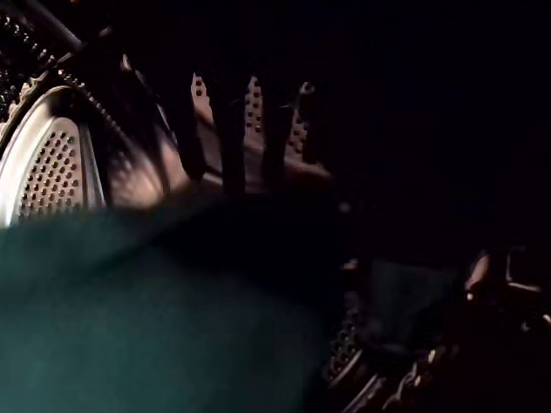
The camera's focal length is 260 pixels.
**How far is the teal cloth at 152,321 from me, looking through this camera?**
8.1 centimeters, roughly.

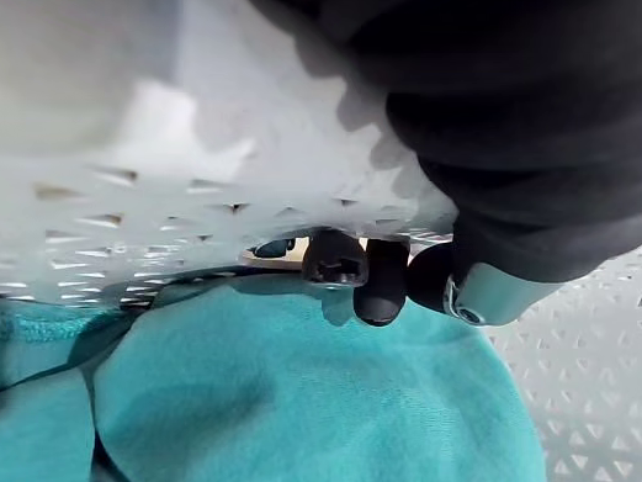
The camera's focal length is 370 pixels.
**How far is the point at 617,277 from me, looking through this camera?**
14.0 centimeters, roughly.

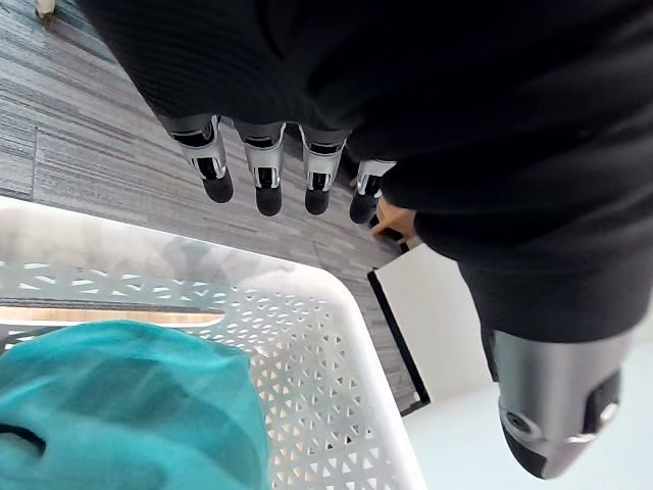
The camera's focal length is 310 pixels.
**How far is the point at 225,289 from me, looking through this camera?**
14.2 centimeters, roughly.

